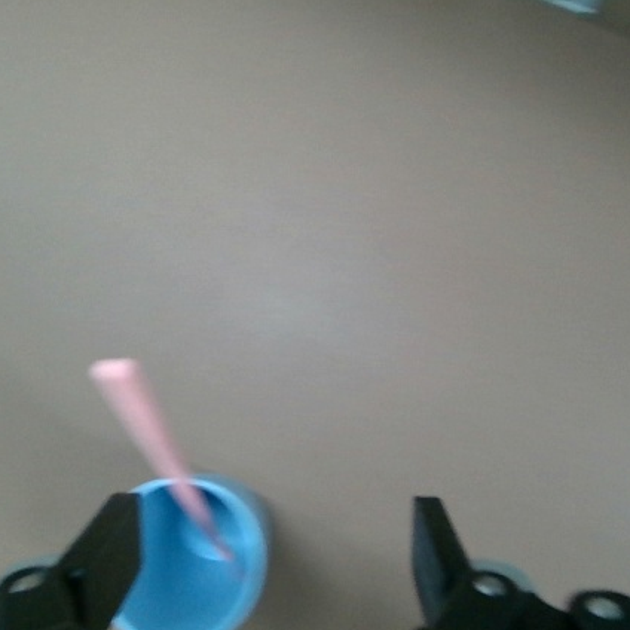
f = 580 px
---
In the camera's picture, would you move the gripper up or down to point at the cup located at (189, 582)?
down
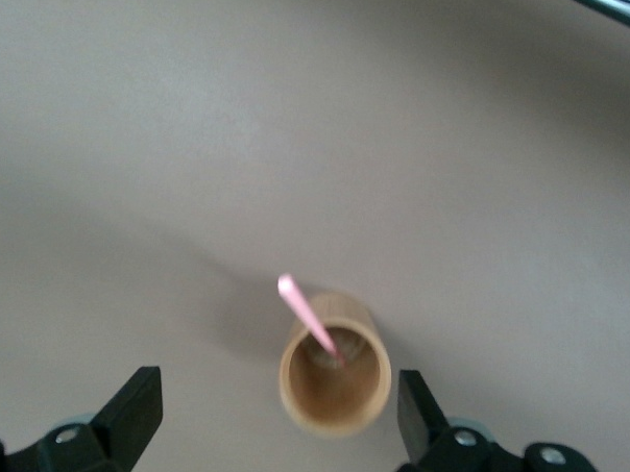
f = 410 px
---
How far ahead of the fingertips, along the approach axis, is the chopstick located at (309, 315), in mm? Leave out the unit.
99
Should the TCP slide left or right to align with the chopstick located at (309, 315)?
right
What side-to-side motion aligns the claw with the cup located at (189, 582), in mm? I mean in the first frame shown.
62 left
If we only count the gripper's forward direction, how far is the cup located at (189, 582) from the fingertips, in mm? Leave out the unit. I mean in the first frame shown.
154
